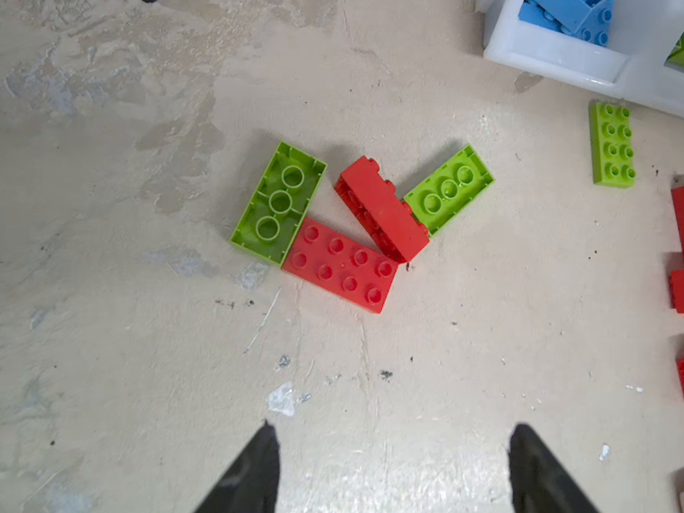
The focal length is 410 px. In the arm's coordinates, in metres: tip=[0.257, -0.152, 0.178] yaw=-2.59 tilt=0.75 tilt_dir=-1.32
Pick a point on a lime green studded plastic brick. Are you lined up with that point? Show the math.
Lime green studded plastic brick: pixel (267, 228)
Spot straight below the gripper: (315, 365)
Offset right in the image ≈ -0.032 m
Offset up in the image ≈ 0.072 m
Image right, in the arm's axes = (cos(yaw), sin(yaw)) = (cos(-2.59), sin(-2.59)) = (-0.852, -0.524)
Image up, in the arm's axes = (-sin(yaw), cos(yaw)) = (0.524, -0.852)
Move = offset right × image right + offset up × image up = -0.032 × (-0.852, -0.524) + 0.072 × (0.524, -0.852) = (0.065, -0.045) m
Target = tip + move = (0.257, -0.152) + (0.065, -0.045) = (0.322, -0.197) m
Length of the move = √(0.065² + (-0.045)²) = 0.079 m
Lined up (within 0.02 m)? 0.079 ≥ 0.02, so no
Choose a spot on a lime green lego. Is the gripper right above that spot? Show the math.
Lime green lego: pixel (614, 172)
Spot straight below the gripper: (315, 365)
Offset right in the image ≈ 0.226 m
Offset up in the image ≈ 0.130 m
Image right, in the arm's axes = (cos(yaw), sin(yaw)) = (cos(-2.59), sin(-2.59)) = (-0.852, -0.524)
Image up, in the arm's axes = (-sin(yaw), cos(yaw)) = (0.524, -0.852)
Move = offset right × image right + offset up × image up = 0.226 × (-0.852, -0.524) + 0.130 × (0.524, -0.852) = (-0.124, -0.229) m
Target = tip + move = (0.257, -0.152) + (-0.124, -0.229) = (0.133, -0.381) m
Length of the move = √((-0.124)² + (-0.229)²) = 0.260 m
Lined up (within 0.02 m)? 0.260 ≥ 0.02, so no
